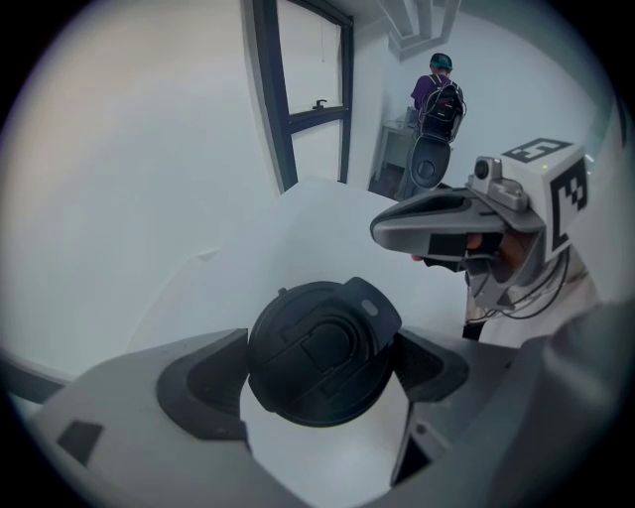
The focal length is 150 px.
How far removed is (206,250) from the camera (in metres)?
0.668

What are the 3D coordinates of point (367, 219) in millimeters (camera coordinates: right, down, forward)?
(142, -102, 424)

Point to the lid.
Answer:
[318, 341]

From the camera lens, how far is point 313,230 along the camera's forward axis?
39.5cm

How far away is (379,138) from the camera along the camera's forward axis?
1287 millimetres

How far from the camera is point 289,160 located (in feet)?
2.536

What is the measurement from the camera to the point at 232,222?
0.747 metres

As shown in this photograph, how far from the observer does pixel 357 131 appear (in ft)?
4.003

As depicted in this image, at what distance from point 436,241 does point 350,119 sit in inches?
66.58

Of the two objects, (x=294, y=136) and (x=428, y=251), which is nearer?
(x=428, y=251)

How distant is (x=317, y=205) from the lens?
0.453 meters

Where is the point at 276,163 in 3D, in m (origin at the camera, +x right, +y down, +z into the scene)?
(-0.249, -0.527, 0.768)

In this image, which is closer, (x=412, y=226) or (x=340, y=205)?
(x=412, y=226)

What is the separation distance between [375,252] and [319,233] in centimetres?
15.1

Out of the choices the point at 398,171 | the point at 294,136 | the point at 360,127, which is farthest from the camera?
the point at 398,171

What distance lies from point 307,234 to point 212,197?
0.547 meters

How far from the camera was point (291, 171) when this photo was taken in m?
0.831

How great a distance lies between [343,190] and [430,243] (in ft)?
1.496
